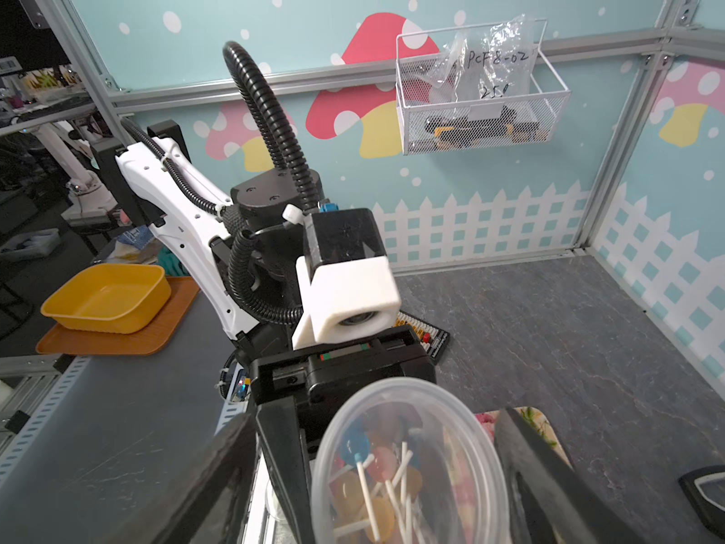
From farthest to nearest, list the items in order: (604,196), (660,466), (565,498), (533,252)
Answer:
1. (533,252)
2. (604,196)
3. (660,466)
4. (565,498)

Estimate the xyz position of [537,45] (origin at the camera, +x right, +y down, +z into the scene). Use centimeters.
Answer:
(29.2, -35.2, 48.8)

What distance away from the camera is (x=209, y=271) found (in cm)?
43.9

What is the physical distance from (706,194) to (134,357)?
113.1 cm

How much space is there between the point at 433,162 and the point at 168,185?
1.708 ft

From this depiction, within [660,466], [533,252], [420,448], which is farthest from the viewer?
[533,252]

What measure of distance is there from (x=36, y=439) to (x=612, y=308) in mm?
1120

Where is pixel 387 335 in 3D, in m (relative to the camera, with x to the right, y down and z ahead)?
(0.015, 0.036, 0.186)

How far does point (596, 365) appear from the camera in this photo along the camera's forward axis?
0.536 metres

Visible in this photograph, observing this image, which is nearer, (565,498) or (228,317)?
(565,498)

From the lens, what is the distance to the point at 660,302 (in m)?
0.609

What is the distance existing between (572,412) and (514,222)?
0.444 meters

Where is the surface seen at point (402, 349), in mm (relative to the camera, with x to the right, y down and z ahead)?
(24, 42, 179)

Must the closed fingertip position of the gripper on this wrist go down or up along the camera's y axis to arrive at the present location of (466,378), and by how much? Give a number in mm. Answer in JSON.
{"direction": "down", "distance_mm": 131}

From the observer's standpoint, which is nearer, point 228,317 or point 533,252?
point 228,317

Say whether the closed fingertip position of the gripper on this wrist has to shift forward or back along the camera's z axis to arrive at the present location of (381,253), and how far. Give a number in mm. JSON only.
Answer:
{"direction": "forward", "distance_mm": 27}

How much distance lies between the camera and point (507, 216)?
0.765 meters

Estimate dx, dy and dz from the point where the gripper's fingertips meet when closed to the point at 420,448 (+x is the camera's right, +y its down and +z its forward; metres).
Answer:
(0.016, 0.005, 0.003)

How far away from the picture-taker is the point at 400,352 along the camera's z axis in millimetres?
177

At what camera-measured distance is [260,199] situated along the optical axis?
0.644ft

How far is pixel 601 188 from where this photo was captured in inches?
27.57

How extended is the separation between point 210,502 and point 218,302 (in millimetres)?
420

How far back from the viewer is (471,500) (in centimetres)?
8.7

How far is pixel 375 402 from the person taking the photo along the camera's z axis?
0.097 metres

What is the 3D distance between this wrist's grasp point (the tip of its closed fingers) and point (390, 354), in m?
0.081

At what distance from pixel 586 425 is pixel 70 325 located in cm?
104.4

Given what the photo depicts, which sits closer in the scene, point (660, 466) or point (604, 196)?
point (660, 466)
